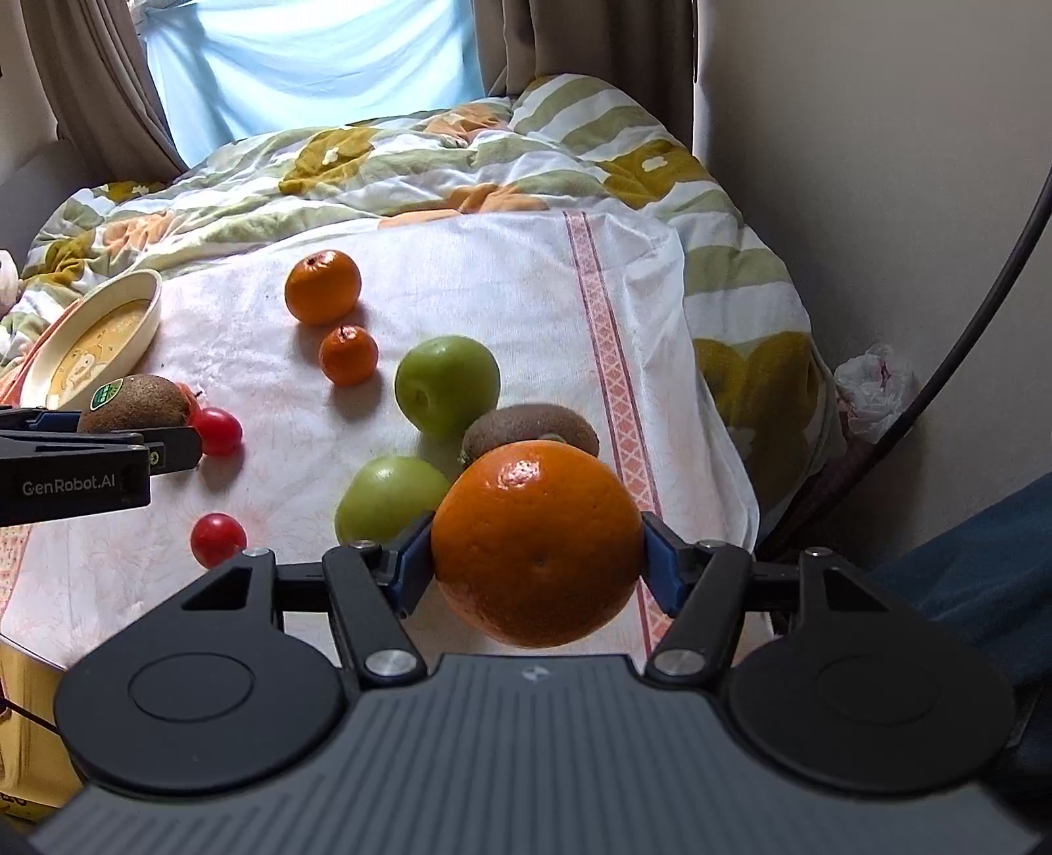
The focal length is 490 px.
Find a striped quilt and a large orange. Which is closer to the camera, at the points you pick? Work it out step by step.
Striped quilt: at (484, 152), depth ≈ 84.5 cm
Large orange: at (538, 533), depth ≈ 10.9 cm
Compare the depths: 10.9 < 84.5
Closer to the camera: large orange
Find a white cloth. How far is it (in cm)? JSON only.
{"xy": [575, 301], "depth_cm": 33.0}
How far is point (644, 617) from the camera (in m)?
0.192
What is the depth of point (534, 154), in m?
0.820
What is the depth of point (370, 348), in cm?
28.5
